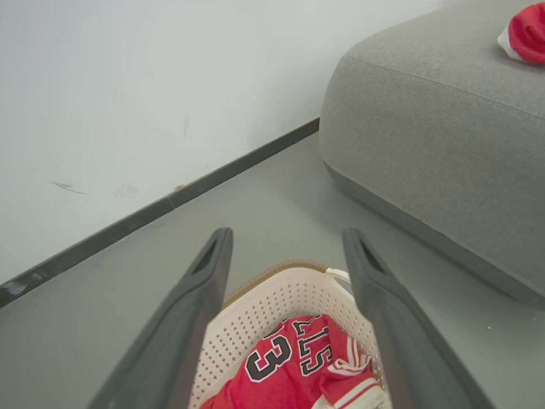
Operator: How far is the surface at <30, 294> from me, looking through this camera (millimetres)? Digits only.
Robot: 612
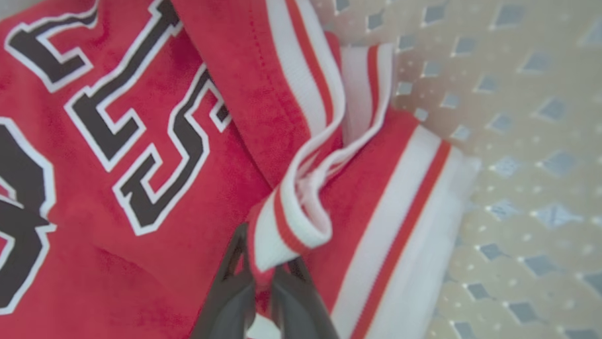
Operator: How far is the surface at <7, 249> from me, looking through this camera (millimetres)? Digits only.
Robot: 108
